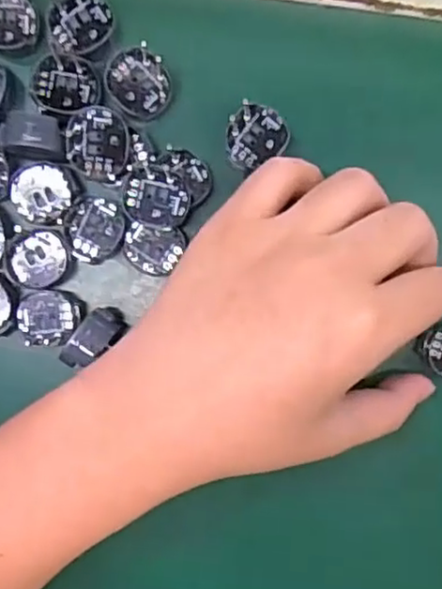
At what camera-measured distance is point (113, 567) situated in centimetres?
30.1

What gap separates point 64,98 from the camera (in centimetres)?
28.6

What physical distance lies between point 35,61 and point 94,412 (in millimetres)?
155

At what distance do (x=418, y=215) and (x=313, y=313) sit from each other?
0.063 m

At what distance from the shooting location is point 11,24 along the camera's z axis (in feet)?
0.949

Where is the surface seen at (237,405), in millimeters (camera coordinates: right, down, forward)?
(6, 39, 225)

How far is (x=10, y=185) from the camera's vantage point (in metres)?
0.291

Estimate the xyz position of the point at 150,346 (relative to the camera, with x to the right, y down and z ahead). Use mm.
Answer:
(-26, 20, 241)

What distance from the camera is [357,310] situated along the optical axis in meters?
0.222

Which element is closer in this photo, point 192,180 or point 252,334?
point 252,334

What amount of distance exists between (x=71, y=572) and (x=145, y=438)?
0.355 ft

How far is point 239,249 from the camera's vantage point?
0.244 m

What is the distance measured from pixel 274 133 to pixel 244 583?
224 mm

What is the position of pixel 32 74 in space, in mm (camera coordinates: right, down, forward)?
(-80, -92, 289)

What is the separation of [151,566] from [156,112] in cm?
21.3

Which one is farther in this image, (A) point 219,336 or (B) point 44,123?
(B) point 44,123

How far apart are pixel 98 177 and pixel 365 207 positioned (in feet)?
0.373

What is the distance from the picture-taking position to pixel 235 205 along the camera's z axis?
259 millimetres

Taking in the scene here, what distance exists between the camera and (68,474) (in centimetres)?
22.5

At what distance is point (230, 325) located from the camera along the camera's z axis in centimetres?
23.1

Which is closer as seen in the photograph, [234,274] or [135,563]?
[234,274]
